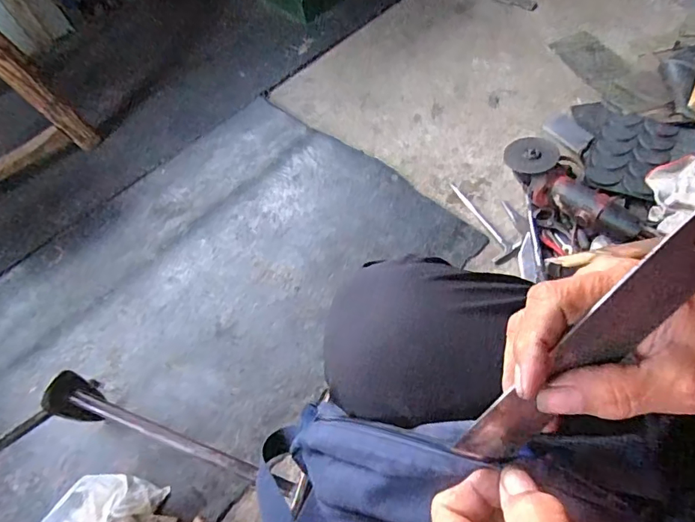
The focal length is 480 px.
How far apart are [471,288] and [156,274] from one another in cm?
69.2

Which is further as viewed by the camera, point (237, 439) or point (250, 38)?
point (250, 38)

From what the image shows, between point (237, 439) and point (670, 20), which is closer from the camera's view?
point (237, 439)

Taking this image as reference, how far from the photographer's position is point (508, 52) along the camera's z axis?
1027 mm

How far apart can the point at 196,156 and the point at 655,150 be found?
0.869 metres

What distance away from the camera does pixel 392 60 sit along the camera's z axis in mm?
1040

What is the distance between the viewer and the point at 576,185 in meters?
0.803

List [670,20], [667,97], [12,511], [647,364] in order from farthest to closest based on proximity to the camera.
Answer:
[670,20] → [667,97] → [12,511] → [647,364]

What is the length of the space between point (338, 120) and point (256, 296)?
0.429 meters

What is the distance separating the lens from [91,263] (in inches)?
34.94

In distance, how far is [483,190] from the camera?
899 millimetres

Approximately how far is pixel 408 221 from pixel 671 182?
17.19 inches

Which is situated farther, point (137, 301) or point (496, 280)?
point (137, 301)

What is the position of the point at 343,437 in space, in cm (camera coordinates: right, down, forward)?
(-0.2, 11.9, 33.2)

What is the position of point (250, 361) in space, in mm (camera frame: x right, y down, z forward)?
(-151, 157, 772)

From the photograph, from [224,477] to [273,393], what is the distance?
5.00 inches

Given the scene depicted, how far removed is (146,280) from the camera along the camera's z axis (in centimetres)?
87.1

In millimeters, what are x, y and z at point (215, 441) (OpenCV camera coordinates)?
(-185, 254, 706)

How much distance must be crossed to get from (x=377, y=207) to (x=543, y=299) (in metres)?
0.696

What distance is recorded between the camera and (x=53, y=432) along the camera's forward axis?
0.740 metres

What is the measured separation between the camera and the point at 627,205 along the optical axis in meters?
0.777

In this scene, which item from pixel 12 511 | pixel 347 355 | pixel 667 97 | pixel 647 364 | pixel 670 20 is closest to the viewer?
pixel 647 364

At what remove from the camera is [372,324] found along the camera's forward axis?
1.061 ft
